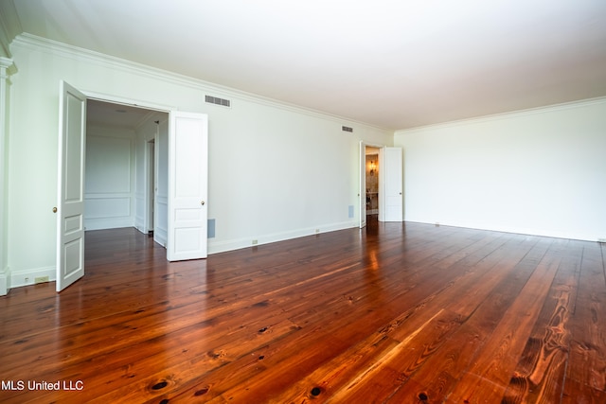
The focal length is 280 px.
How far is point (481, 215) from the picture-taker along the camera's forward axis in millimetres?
7340

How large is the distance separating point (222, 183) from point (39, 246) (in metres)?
2.57

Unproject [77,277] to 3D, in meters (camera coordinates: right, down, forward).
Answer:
(-2.83, 0.95, 3.47)

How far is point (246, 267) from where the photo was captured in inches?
161

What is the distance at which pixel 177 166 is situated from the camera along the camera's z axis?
171 inches

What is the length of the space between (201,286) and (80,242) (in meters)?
1.76

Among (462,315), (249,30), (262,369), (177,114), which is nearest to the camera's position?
(262,369)

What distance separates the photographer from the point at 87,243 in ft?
18.5

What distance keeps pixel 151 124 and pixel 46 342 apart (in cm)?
534

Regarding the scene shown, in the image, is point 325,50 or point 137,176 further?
point 137,176

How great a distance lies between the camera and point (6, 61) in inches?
116

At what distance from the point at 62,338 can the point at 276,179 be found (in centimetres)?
422

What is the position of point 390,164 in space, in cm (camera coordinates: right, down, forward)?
(274, -119, 866)

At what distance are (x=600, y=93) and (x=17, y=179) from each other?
9549 mm

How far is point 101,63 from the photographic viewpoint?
3807 millimetres

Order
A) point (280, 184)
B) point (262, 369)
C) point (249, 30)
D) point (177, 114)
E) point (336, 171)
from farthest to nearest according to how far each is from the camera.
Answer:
point (336, 171)
point (280, 184)
point (177, 114)
point (249, 30)
point (262, 369)

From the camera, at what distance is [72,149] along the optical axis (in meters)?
3.36

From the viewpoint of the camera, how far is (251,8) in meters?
2.78

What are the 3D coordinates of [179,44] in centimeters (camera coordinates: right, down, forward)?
(-156, -198, 349)

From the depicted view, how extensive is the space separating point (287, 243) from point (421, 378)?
4.09 m

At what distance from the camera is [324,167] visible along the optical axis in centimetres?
682

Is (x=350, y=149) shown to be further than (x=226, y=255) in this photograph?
Yes

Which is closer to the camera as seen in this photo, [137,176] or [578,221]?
[578,221]
